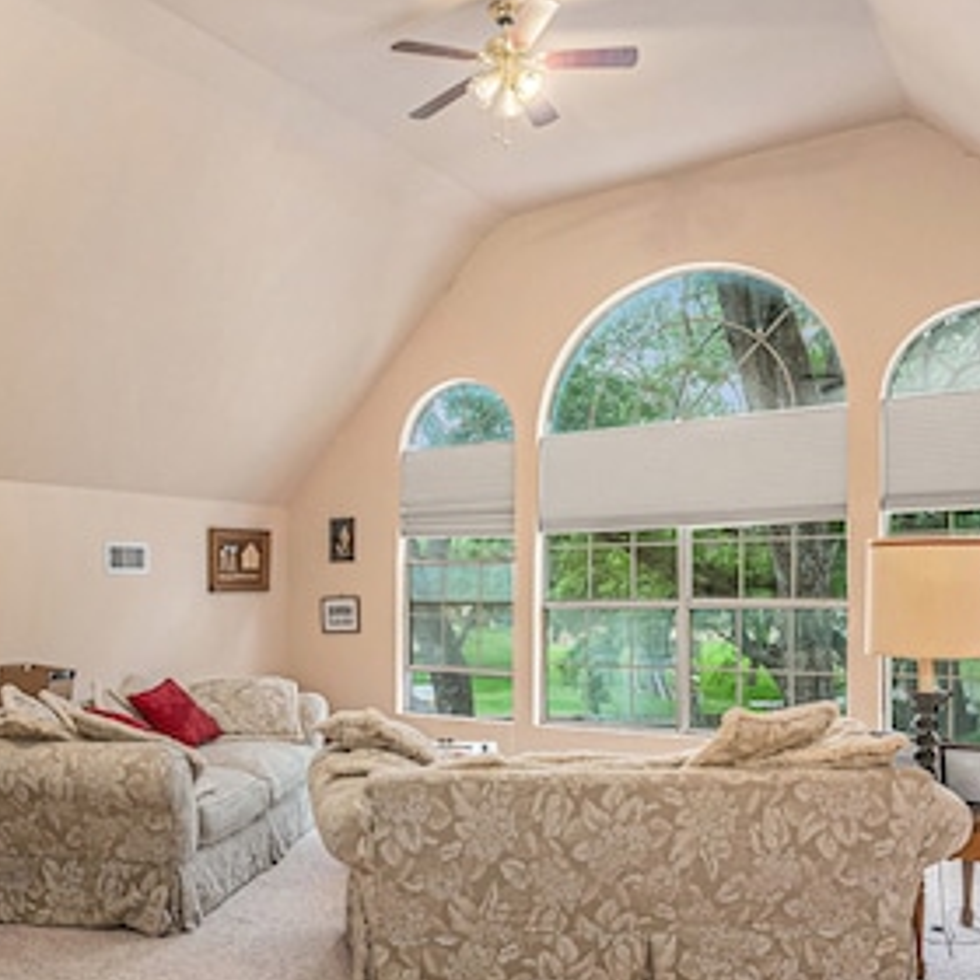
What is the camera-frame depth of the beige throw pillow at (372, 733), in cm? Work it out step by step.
Opposite edges: (319, 728), (437, 746)
Actual size across the line of sight ≈ 39.9 cm
Apparent size = √((437 - 319)² + (746 - 728)²) = 119 px
Focal length ≈ 1080 px
Depth = focal length × actual size / apparent size = 1080 × 39.9 / 119 = 362.1 cm
